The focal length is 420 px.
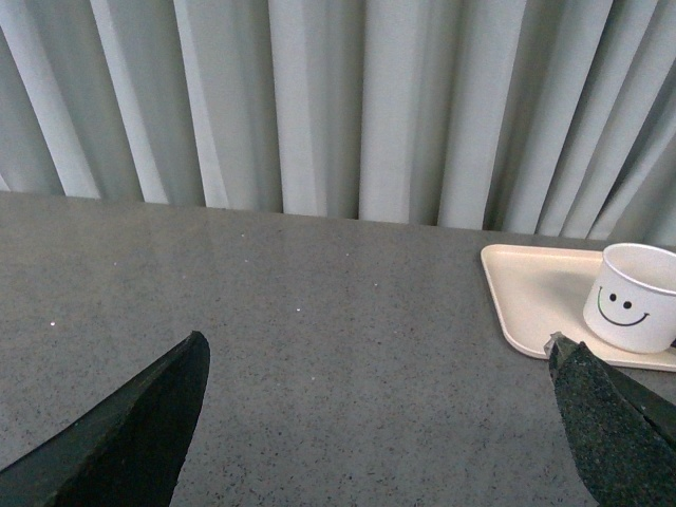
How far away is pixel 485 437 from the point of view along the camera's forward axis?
13.73 inches

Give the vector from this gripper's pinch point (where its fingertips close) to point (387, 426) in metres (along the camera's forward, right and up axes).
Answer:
(0.255, 0.033, -0.120)

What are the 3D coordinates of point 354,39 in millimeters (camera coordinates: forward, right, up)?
(569, 23, 299)

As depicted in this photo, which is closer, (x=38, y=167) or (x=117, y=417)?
(x=117, y=417)

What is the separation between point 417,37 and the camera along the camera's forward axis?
526mm

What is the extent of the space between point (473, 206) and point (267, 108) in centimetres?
34.9

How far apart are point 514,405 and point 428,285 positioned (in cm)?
19.1

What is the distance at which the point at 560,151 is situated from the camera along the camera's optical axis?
0.59 metres

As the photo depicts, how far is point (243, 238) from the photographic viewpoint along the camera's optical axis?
63.8 cm

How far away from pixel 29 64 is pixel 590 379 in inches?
31.00

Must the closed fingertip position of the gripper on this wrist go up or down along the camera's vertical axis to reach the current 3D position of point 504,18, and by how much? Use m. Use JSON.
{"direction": "up", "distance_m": 0.305}

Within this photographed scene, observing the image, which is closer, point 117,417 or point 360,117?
point 117,417

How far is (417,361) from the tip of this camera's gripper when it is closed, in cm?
33.7

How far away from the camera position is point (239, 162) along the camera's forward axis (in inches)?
26.28

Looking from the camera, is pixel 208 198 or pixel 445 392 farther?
pixel 208 198

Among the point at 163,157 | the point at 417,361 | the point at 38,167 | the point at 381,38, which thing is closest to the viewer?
the point at 417,361

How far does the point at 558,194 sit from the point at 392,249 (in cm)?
26.3

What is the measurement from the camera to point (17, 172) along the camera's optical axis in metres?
0.74

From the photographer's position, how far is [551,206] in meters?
0.64

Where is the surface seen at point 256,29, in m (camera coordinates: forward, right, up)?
(0.575, -0.112, 0.317)

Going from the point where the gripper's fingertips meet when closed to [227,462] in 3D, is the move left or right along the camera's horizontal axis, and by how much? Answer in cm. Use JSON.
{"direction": "left", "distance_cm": 9.4}

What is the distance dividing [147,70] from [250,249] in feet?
0.99

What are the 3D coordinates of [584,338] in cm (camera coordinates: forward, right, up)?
(45.6, 27.0, -8.6)

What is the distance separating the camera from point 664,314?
0.40 metres

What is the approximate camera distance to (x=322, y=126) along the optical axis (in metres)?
0.62

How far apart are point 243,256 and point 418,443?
0.35 meters

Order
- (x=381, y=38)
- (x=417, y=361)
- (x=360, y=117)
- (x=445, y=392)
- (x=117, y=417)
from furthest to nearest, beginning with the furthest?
(x=360, y=117)
(x=381, y=38)
(x=417, y=361)
(x=445, y=392)
(x=117, y=417)
